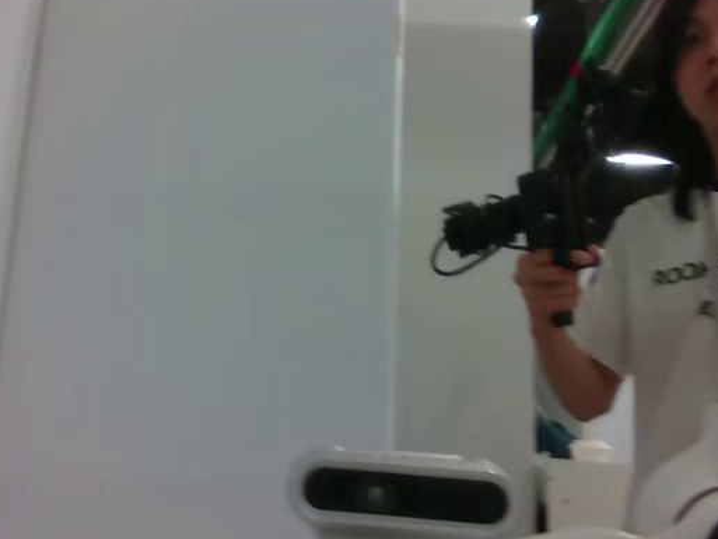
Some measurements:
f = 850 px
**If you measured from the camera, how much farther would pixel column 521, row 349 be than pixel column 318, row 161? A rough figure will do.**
~36 inches

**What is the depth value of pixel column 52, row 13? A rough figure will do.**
~33 inches

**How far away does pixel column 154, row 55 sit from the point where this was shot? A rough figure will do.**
~33 inches

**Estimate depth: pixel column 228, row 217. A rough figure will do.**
~32 inches

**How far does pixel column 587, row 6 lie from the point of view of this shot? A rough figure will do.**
~171 inches

